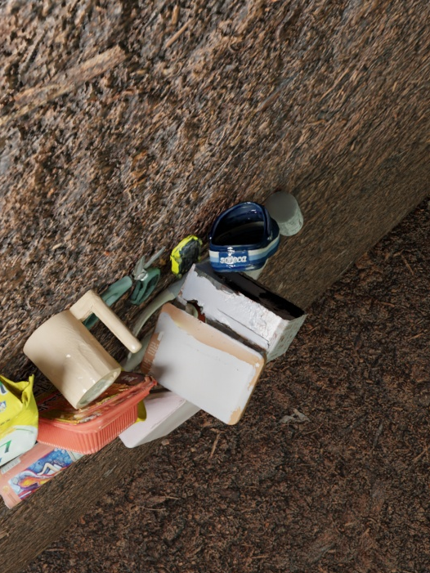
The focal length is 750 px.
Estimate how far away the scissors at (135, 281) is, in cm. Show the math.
Edges: (82, 322), (164, 249)
True size parallel to the image plane ≈ 15.7 cm
Size in the image = √((164 - 82)² + (322 - 249)²) = 110 px
Depth = focal length × true size / size in the image = 750 × 15.7 / 110 = 107.0 cm
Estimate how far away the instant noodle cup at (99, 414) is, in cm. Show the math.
Edges: (38, 418), (155, 384)
True size parallel to the image plane ≈ 17.5 cm
Size in the image = √((155 - 38)² + (418 - 384)²) = 122 px
Depth = focal length × true size / size in the image = 750 × 17.5 / 122 = 107.6 cm
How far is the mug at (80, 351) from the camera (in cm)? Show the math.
Edges: (49, 379), (118, 317)
True size parallel to the image plane ≈ 12.2 cm
Size in the image = √((118 - 49)² + (379 - 317)²) = 93 px
Depth = focal length × true size / size in the image = 750 × 12.2 / 93 = 98.4 cm
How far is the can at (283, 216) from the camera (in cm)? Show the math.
Edges: (274, 192), (296, 233)
True size parallel to the image plane ≈ 8.5 cm
Size in the image = √((296 - 274)² + (233 - 192)²) = 47 px
Depth = focal length × true size / size in the image = 750 × 8.5 / 47 = 135.6 cm
